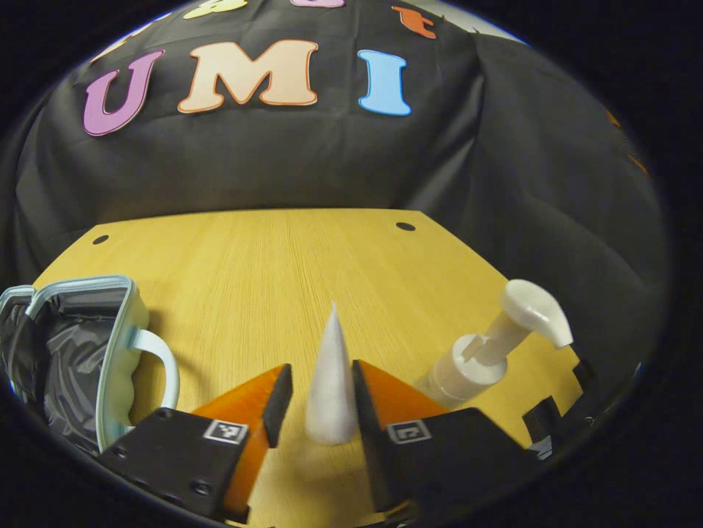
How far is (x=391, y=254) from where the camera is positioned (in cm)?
44.9

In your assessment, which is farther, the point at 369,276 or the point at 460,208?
the point at 460,208

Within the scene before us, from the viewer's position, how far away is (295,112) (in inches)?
17.79

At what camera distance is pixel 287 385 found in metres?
0.120

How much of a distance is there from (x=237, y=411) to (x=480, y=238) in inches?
34.91

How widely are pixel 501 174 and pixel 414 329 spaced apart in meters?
0.755

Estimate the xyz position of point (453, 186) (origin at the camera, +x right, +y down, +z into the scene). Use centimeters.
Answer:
(34.8, -28.9, 69.3)

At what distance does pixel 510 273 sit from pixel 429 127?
0.711 metres

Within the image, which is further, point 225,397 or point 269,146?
point 269,146

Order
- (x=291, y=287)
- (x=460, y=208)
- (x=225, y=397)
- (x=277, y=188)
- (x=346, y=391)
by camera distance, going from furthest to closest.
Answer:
1. (x=460, y=208)
2. (x=277, y=188)
3. (x=291, y=287)
4. (x=346, y=391)
5. (x=225, y=397)

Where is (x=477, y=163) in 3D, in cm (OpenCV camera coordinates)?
(44.8, -38.7, 65.3)

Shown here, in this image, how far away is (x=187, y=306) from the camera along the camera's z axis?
0.254 metres

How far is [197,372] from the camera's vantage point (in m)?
0.179

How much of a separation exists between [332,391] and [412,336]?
0.615 feet

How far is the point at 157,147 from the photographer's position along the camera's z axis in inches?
14.44

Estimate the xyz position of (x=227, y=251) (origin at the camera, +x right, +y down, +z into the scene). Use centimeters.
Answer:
(-22.6, -2.6, 38.5)

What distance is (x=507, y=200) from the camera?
27.56 inches

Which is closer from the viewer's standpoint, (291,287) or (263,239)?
(291,287)

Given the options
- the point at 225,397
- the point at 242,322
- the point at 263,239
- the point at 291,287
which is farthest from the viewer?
the point at 263,239

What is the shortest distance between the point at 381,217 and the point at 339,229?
160 mm

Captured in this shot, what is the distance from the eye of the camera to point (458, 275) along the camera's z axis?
0.418 m

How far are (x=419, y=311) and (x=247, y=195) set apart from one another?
0.527 m

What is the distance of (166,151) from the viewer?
0.387 metres
